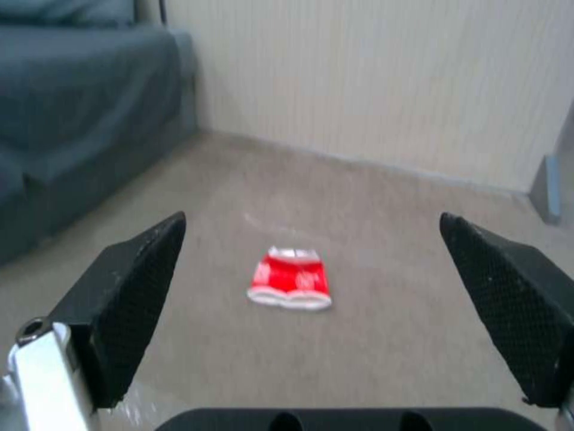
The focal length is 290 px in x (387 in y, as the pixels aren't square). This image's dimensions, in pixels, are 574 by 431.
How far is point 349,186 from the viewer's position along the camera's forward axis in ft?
3.16

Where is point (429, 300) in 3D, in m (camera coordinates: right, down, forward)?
(0.295, 0.133, 0.609)

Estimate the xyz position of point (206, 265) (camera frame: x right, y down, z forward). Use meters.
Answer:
(-0.185, 0.084, 0.660)

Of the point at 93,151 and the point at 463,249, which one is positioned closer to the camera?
the point at 463,249

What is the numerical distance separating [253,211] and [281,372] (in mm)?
413

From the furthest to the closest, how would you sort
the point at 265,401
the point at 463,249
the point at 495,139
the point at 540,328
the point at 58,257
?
the point at 495,139 → the point at 58,257 → the point at 265,401 → the point at 463,249 → the point at 540,328

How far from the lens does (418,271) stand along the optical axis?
2.221ft

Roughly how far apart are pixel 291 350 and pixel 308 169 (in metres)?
0.60

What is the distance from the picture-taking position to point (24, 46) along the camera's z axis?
2.121ft

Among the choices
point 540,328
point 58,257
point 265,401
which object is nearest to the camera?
point 540,328

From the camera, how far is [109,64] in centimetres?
74.2

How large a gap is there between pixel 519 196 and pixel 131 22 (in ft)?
4.53

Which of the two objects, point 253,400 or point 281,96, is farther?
point 281,96

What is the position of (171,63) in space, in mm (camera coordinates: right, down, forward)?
(-392, -385, 977)

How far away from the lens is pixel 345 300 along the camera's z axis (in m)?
0.60

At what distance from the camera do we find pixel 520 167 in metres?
0.95

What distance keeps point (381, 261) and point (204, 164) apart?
0.64 m

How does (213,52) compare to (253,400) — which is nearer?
(253,400)

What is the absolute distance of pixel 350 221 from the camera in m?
0.82

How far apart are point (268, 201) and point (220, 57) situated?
52.8 centimetres

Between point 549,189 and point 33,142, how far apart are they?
1.32m

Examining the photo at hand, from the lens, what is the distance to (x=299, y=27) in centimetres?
98.6

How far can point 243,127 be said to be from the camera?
3.956ft
